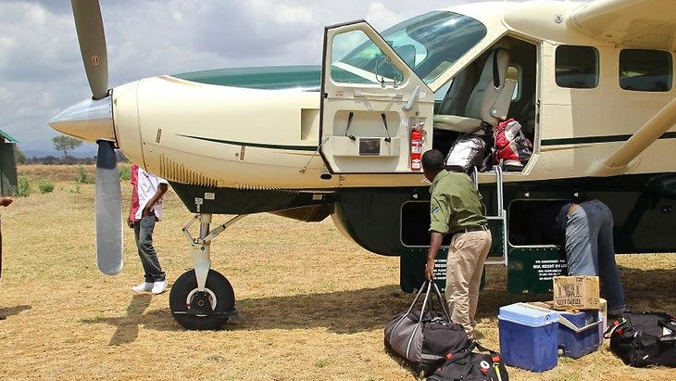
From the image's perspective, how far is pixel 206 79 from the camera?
6390 millimetres

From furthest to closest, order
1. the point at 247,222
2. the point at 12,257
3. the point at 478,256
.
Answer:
1. the point at 247,222
2. the point at 12,257
3. the point at 478,256

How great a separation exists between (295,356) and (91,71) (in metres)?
3.04

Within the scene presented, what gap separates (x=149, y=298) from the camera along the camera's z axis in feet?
27.5

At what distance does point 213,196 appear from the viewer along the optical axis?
261 inches

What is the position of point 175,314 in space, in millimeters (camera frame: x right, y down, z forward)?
(-1502, 1150, 6722)

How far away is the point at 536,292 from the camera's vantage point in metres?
6.61

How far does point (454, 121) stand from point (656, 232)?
241 cm

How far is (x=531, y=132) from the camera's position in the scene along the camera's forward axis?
24.0 feet

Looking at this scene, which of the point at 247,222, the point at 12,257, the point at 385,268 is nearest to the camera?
the point at 385,268

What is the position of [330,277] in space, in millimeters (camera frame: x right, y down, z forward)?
(-99, 1154, 9451)

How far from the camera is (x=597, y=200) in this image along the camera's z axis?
260 inches

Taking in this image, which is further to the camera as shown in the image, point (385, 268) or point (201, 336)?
point (385, 268)

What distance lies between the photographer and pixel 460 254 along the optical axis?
557cm

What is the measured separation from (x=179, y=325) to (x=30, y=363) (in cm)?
147

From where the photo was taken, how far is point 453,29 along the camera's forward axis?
21.8ft

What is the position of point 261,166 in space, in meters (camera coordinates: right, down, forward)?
(-0.67, -0.21, 6.30)

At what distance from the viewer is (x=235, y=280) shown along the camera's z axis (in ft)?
30.9

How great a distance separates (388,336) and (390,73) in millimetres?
2288

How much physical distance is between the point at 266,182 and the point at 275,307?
188 centimetres

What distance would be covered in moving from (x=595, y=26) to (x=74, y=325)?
5.71 meters

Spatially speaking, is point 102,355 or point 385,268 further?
point 385,268
